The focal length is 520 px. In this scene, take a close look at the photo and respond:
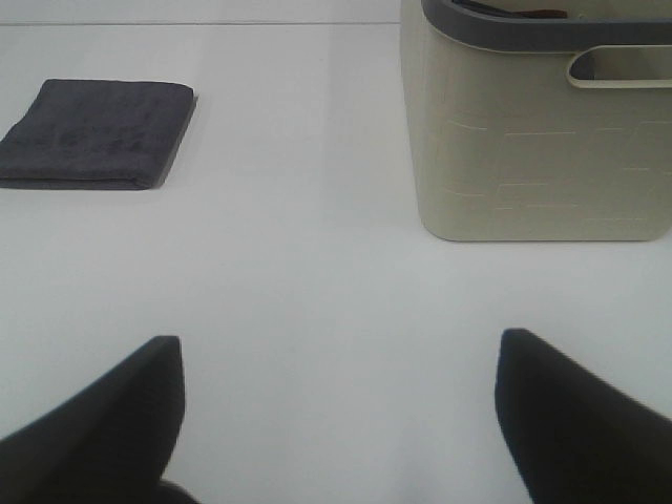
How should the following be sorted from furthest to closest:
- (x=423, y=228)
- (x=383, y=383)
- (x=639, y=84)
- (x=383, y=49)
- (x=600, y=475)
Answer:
(x=383, y=49) > (x=423, y=228) > (x=383, y=383) > (x=639, y=84) > (x=600, y=475)

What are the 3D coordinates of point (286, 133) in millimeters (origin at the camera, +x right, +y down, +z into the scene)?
(-50, -100, 525)

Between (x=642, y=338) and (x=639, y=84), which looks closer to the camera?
(x=639, y=84)

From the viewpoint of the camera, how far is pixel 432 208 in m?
0.421

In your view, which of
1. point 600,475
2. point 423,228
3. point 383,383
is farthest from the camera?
point 423,228

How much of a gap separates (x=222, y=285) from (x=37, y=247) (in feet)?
0.539

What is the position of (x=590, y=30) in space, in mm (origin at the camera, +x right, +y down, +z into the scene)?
(132, -106, 276)

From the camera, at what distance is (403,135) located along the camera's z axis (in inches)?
20.46

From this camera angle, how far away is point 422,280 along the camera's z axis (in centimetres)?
42.1

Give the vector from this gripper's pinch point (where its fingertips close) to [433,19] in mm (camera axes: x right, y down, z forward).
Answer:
(55, -153, 180)

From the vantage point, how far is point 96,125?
51.6cm

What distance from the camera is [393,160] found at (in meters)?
0.501

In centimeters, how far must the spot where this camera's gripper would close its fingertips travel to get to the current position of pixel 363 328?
28.1

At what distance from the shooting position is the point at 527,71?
0.299 meters

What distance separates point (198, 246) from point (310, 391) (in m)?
0.159

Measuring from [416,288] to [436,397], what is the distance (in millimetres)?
87

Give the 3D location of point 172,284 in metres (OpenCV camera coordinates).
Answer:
(-0.131, 0.040, 0.422)

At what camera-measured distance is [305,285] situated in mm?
420

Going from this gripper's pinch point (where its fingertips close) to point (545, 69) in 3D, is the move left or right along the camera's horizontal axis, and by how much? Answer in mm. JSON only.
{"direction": "right", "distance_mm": 117}

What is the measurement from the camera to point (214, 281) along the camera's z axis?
1.388ft

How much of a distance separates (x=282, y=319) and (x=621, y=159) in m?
0.262

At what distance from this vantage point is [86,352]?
15.35 inches

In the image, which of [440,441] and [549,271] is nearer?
[440,441]

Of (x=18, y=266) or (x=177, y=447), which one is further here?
(x=18, y=266)

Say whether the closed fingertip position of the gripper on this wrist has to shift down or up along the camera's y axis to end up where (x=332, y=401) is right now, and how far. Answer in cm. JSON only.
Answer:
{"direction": "down", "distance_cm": 8.5}

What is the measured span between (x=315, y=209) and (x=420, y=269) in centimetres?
10.8

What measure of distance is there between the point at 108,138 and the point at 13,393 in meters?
0.243
